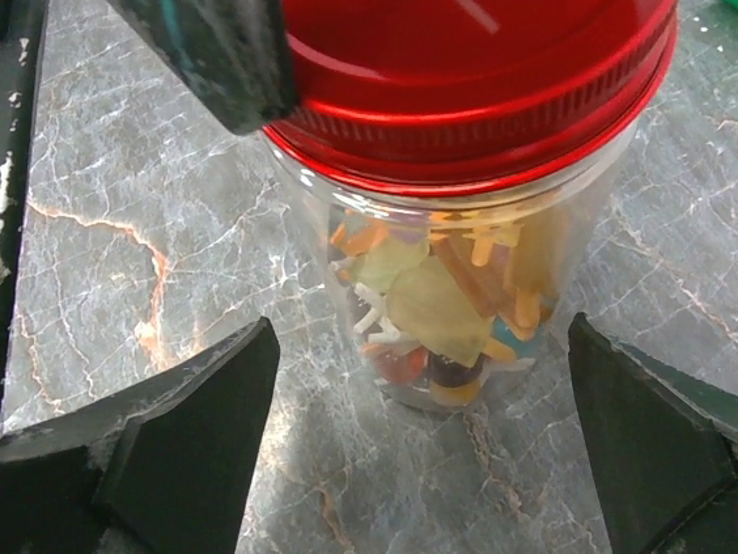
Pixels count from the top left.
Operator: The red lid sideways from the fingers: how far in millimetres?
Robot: Right by 7 millimeters
